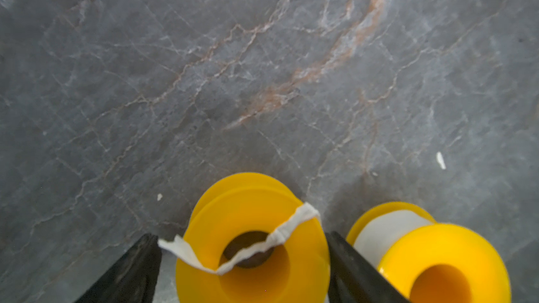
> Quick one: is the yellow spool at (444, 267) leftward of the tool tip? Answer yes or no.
no
